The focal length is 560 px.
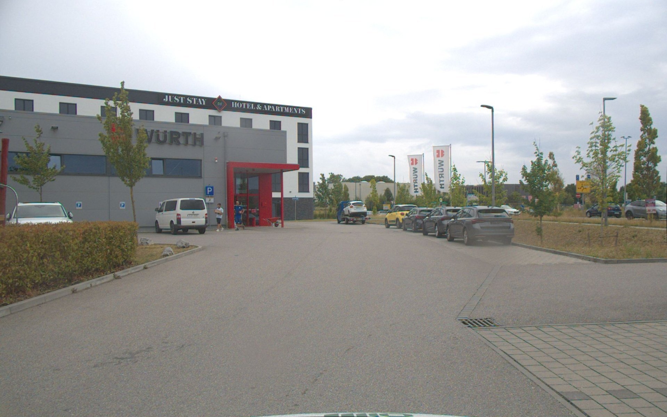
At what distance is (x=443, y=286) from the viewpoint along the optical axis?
10.8 metres

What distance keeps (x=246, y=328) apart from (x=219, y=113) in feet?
213

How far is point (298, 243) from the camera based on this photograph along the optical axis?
2417 centimetres

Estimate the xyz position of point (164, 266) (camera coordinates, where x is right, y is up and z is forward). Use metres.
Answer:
(-4.56, -1.53, 14.69)

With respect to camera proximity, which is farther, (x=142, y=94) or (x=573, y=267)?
(x=142, y=94)

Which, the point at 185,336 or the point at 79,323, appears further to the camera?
the point at 79,323

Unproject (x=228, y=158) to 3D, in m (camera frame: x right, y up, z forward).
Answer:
(-7.62, 3.05, 38.74)

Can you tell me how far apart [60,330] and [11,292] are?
2.60m

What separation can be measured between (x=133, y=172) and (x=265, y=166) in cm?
1872

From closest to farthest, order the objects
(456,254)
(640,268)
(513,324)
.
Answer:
(513,324)
(640,268)
(456,254)

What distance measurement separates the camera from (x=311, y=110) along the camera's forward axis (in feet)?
252

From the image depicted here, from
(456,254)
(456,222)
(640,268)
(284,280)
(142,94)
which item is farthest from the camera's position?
(142,94)

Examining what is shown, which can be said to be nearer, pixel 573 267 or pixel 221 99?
pixel 573 267

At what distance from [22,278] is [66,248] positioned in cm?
129

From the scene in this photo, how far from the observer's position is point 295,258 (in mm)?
16598

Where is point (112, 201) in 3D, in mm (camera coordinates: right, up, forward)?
(-14004, 215, 34609)

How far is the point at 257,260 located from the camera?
16147 millimetres

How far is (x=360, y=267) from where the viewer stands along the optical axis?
46.1 feet

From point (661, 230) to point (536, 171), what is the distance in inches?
265

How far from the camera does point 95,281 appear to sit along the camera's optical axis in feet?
36.1

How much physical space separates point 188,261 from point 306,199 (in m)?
60.1

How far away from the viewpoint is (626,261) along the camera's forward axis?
1390 cm

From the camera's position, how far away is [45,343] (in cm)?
632
